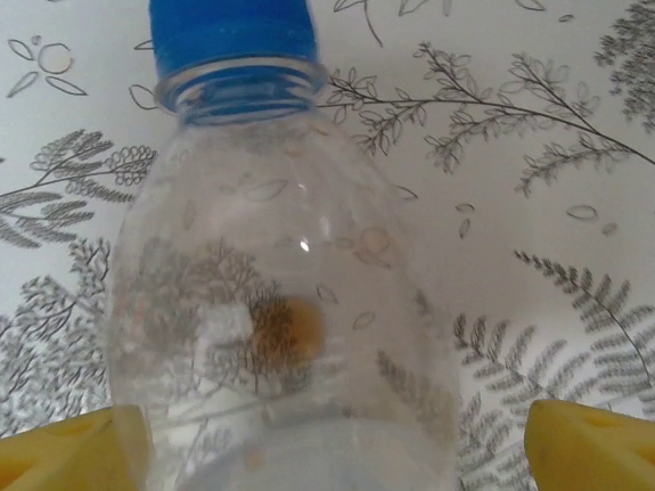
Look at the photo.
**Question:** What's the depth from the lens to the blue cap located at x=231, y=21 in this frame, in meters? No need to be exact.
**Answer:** 0.10 meters.

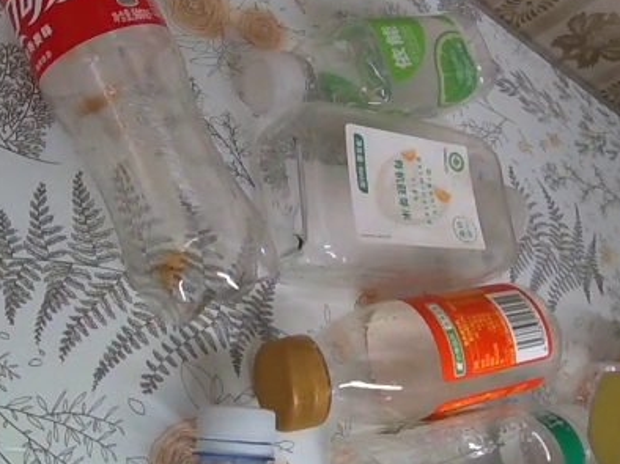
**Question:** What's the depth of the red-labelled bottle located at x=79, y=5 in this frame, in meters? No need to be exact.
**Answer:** 0.23 meters.

